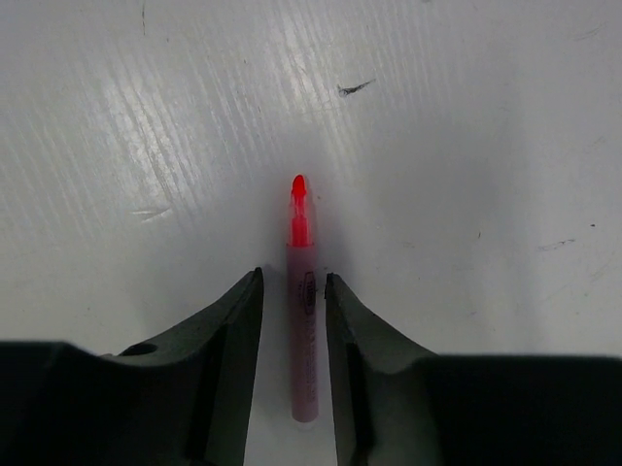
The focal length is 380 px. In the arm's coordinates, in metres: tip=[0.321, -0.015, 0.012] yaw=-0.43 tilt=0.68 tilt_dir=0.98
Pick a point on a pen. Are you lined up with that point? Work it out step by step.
Pen: pixel (301, 247)
Where the gripper would land if it went straight down: (294, 279)
Error right in the image ≈ 0.004 m
Error up in the image ≈ 0.014 m
Image right, in the arm's axes = (cos(yaw), sin(yaw)) = (cos(-0.43), sin(-0.43)) = (0.909, -0.417)
Image up, in the arm's axes = (-sin(yaw), cos(yaw)) = (0.417, 0.909)
Move = error right * image right + error up * image up = 0.004 * (0.909, -0.417) + 0.014 * (0.417, 0.909) = (0.009, 0.011) m
Target = tip + move = (0.321, -0.015) + (0.009, 0.011) = (0.330, -0.004) m
Distance to move = sqrt(0.009^2 + 0.011^2) = 0.014 m
Lined up (within 0.02 m)? 0.014 < 0.02, so yes
